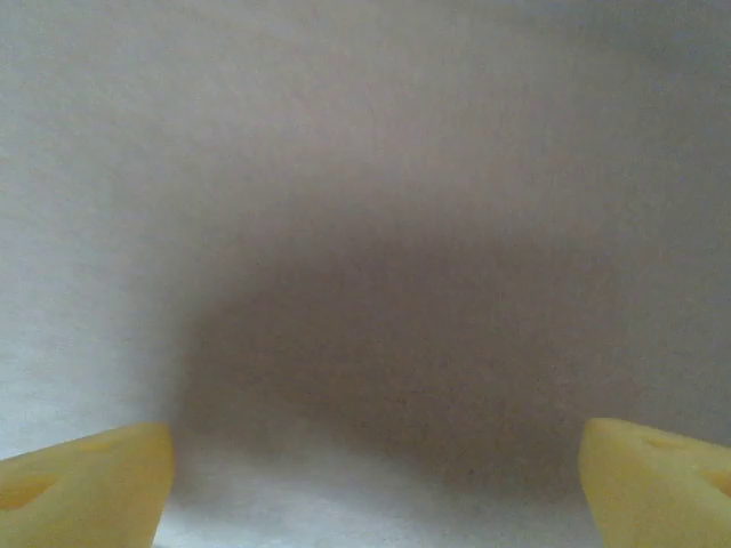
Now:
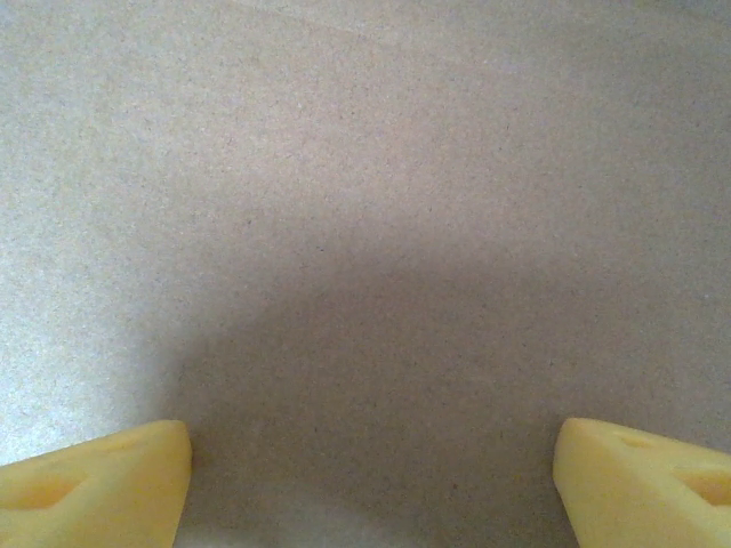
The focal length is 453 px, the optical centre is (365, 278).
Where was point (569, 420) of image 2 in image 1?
[592, 420]
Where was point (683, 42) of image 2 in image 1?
[695, 108]
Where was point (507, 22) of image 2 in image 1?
[550, 78]
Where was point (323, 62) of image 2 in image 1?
[389, 103]
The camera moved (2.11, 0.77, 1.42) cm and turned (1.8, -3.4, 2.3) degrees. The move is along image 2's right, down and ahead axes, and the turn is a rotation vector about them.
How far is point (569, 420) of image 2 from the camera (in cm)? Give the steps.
Match in image 1: (592, 420)
Lens distortion: small
With the camera's turn undone = (592, 420) rotated by (-1.8, 3.4, -2.3) degrees = (635, 431)
Shift in x = 635 − 569 = 66 px
Pixels from centre = 635 − 365 = 270 px
Depth = (focal length × move right − pixels from centre × move ahead) / shift = (453 × 2.11 − 270 × 1.42) / 66 = (955.83 − 383.4) / 66 = 572.43 / 66 = 8.7 cm
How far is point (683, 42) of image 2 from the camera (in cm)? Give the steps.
Match in image 1: (695, 108)
Lens distortion: small
With the camera's turn undone = (695, 108) rotated by (-1.8, 3.4, -2.3) degrees = (726, 103)
Shift in y = 103 − 42 = 61 px
Pixels from centre = 103 − 278 = -175 px
Depth = (focal length × move down − pixels from centre × move ahead) / shift = (453 × 0.77 − (-175) × 1.42) / 61 = (348.81 − (-248.5)) / 61 = 597.31 / 61 = 9.8 cm
